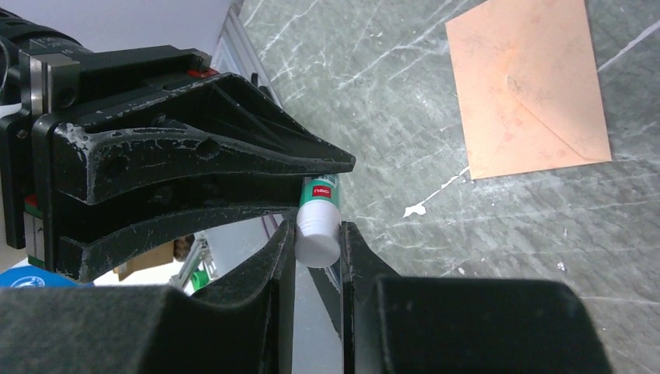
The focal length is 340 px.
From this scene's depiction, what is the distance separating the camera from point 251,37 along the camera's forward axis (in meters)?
0.628

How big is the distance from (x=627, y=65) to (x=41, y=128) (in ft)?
1.110

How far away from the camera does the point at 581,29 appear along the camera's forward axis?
260 mm

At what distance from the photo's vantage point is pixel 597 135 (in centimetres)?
25.9

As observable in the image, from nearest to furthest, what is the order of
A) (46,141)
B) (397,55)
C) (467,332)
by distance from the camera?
1. (467,332)
2. (46,141)
3. (397,55)

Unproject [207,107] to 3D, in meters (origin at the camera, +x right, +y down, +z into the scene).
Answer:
(-0.060, -0.036, 0.156)

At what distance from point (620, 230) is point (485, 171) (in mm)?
113

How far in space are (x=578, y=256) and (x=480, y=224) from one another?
0.086 m

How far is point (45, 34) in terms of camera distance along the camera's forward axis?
13.3cm

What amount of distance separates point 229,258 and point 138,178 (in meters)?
0.737

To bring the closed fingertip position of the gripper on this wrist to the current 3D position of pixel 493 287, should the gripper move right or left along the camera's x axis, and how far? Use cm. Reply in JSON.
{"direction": "right", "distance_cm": 2.2}

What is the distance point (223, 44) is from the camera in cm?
70.4

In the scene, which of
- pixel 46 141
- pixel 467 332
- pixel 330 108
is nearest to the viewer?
pixel 467 332

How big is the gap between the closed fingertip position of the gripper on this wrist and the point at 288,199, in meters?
0.029

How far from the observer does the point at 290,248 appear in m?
0.115

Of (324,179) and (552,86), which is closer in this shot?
(324,179)

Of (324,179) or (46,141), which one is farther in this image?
(324,179)

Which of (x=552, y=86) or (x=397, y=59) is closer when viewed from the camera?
(x=552, y=86)

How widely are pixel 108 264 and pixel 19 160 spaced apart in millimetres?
44

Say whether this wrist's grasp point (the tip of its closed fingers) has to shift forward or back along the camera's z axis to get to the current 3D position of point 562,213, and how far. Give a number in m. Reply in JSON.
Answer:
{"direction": "forward", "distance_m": 0.136}

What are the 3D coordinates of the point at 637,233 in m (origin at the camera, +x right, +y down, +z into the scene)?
(0.226, 0.036, 0.250)

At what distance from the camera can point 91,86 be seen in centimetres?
11.0

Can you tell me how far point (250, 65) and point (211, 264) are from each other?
540 mm

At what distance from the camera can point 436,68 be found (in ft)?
1.171

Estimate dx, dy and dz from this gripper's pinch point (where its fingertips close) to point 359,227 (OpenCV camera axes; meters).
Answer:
(0.039, 0.040, 0.319)

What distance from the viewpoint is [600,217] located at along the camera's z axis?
0.872 ft

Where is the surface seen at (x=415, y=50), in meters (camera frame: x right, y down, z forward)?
(0.088, -0.149, 0.373)
